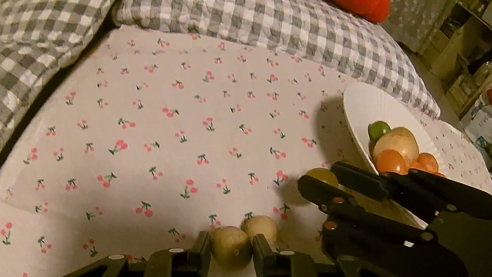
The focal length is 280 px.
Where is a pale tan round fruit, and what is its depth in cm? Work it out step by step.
Pixel: (260, 224)
Opposite edges: (243, 223), (276, 232)
Span in the image = sqrt((276 - 243)^2 + (232 - 223)^2) = 34 px
Real span ≈ 2.6 cm
Distance = focal length * real span / span in the image = 280 * 2.6 / 34 = 21.4 cm
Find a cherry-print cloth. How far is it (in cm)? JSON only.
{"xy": [168, 137], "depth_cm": 24.7}
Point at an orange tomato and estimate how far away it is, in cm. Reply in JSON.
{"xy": [390, 160], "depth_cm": 22.7}
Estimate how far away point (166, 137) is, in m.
0.247
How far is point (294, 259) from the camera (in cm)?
9.6
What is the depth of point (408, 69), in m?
0.401
